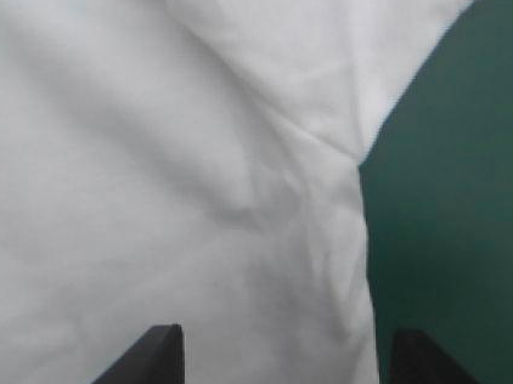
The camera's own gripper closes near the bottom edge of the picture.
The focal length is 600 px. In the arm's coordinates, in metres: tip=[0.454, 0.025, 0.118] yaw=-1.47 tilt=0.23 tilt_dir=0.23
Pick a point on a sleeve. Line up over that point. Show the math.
Sleeve: at (325, 33)
Spot straight below the gripper: (288, 326)
Error right in the image ≈ 0.006 m
Error up in the image ≈ 0.072 m
Image right, in the arm's axes = (cos(yaw), sin(yaw)) = (cos(-1.47), sin(-1.47)) = (0.101, -0.995)
Image up, in the arm's axes = (-sin(yaw), cos(yaw)) = (0.995, 0.101)
Move = error right · image right + error up · image up = 0.006 · (0.101, -0.995) + 0.072 · (0.995, 0.101) = (0.072, 0.001) m
New position = tip + move = (0.454, 0.025) + (0.072, 0.001) = (0.526, 0.026) m
Distance to move = √(0.072² + 0.001²) = 0.072 m
Lined up before the move (within 0.02 m)? 0.072 ≥ 0.02, so no
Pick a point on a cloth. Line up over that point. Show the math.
Cloth: at (133, 130)
Spot straight below the gripper: (288, 326)
Error right in the image ≈ -0.038 m
Error up in the image ≈ 0.047 m
Image right, in the arm's axes = (cos(yaw), sin(yaw)) = (cos(-1.47), sin(-1.47)) = (0.101, -0.995)
Image up, in the arm's axes = (-sin(yaw), cos(yaw)) = (0.995, 0.101)
Move = error right · image right + error up · image up = -0.038 · (0.101, -0.995) + 0.047 · (0.995, 0.101) = (0.043, 0.043) m
New position = tip + move = (0.454, 0.025) + (0.043, 0.043) = (0.497, 0.068) m
Distance to move = √(0.043² + 0.043²) = 0.061 m
Lined up before the move (within 0.02 m)? 0.061 ≥ 0.02, so no
